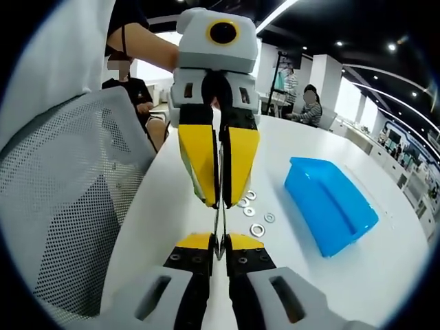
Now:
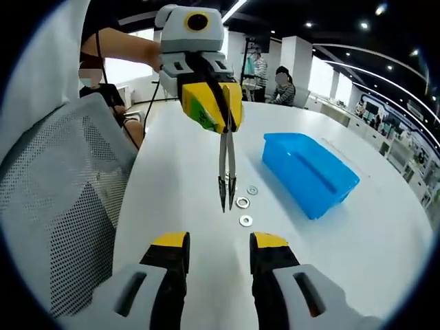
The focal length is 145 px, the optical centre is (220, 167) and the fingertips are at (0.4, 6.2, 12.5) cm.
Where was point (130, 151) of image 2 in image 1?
[149, 152]
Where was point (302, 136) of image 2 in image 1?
[329, 164]
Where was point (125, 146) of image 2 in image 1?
[144, 145]
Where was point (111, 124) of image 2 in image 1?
[132, 121]
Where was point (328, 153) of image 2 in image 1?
[353, 187]
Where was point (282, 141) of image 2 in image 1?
[308, 168]
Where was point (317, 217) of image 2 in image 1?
[330, 255]
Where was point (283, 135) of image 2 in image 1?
[310, 161]
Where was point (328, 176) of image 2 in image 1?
[349, 212]
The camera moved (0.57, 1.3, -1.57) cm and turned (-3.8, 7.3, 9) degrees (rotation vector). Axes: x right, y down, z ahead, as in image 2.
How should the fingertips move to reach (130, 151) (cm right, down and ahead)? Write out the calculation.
Same point in image 1: (149, 152)
Lens distortion: too large to triangulate
Estimated depth ≈ 25.9 cm
Right of the camera ≈ -18.6 cm
Down from the camera ≈ -3.3 cm
Offset = (right, down, depth) - fingertips = (-18.6, -3.3, 25.9) - (0.4, 6.2, 12.5) = (-19.0, -9.5, 13.4) cm
Between the fingers? no
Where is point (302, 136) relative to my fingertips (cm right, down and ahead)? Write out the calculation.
Same point in image 1: (329, 164)
Lens distortion: too large to triangulate
Estimated depth ≈ 28.0 cm
Right of the camera ≈ 18.1 cm
Down from the camera ≈ -6.9 cm
Offset = (right, down, depth) - fingertips = (18.1, -6.9, 28.0) - (0.4, 6.2, 12.5) = (17.7, -13.1, 15.5) cm
Between the fingers? no
